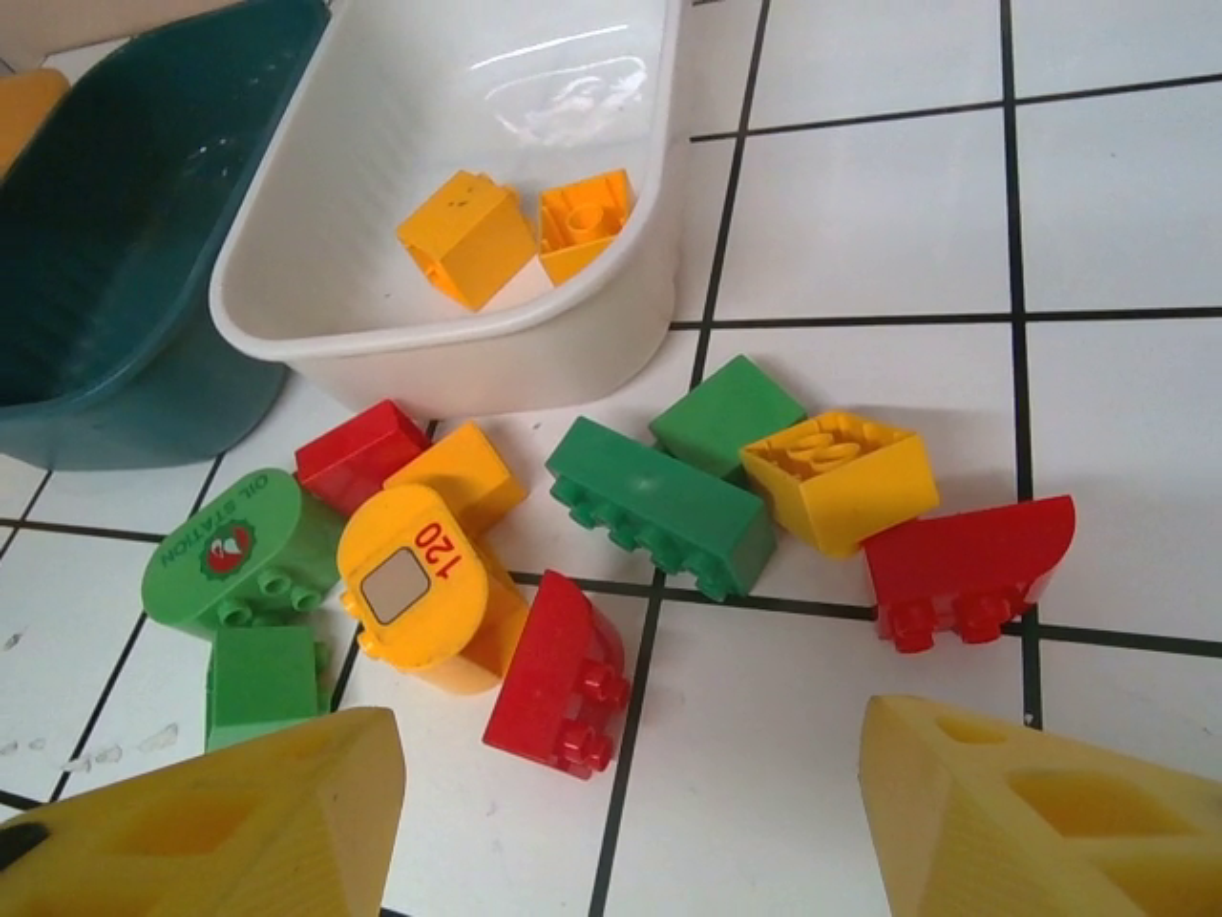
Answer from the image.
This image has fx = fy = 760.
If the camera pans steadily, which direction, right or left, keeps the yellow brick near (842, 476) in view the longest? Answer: right
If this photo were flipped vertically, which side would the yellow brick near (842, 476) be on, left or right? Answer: right
